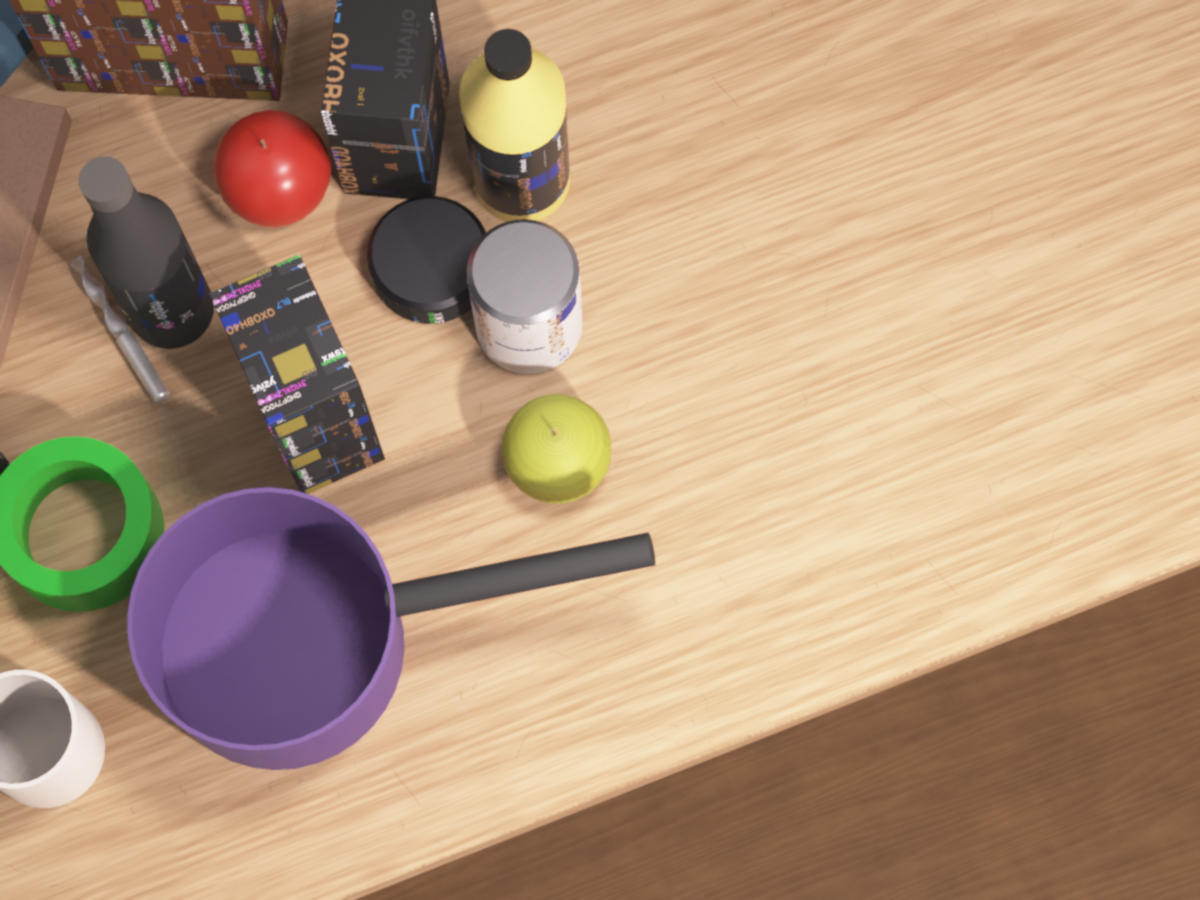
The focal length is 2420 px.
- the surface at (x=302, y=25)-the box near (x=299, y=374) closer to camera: the box near (x=299, y=374)
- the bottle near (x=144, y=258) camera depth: 1.5 metres
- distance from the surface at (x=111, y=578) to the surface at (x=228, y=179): 0.3 metres
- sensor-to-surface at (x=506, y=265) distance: 1.6 metres
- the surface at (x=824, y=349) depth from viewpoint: 1.7 metres
